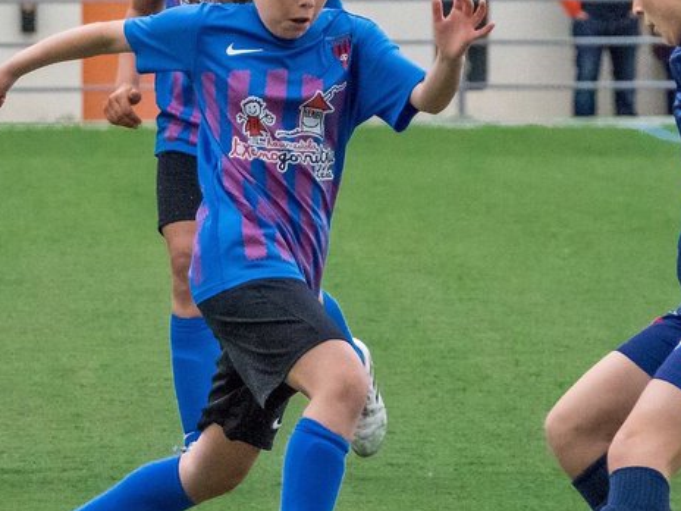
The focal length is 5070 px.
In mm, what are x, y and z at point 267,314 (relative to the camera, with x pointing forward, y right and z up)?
(10130, -145, -119)

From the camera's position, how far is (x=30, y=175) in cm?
2887

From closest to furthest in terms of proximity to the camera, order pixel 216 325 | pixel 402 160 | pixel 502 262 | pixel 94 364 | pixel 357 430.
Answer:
pixel 216 325
pixel 357 430
pixel 94 364
pixel 502 262
pixel 402 160

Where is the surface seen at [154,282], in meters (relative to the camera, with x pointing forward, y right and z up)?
(21.35, -0.78, -0.11)

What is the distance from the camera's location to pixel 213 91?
1055cm

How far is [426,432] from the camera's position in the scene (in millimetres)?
15171

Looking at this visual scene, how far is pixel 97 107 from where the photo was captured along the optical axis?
134 ft

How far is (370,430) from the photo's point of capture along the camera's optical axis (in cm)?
1354

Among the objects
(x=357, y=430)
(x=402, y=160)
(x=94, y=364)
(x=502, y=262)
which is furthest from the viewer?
(x=402, y=160)

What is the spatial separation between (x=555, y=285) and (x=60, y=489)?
7.73 meters

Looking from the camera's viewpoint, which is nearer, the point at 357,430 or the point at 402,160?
the point at 357,430

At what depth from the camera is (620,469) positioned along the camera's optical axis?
963 centimetres

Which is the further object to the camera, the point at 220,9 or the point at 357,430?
the point at 357,430

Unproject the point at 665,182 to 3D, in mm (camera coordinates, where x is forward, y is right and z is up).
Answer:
(27979, 1789, 401)

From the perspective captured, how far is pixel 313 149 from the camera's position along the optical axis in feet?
34.3

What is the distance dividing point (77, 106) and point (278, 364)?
1232 inches

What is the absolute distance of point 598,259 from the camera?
885 inches

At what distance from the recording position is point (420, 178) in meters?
28.6

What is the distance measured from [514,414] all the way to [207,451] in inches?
211

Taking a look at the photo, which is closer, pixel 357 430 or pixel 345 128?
pixel 345 128

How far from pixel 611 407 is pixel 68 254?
12899 millimetres

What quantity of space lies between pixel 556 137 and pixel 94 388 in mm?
16715

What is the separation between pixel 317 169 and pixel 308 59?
234 mm
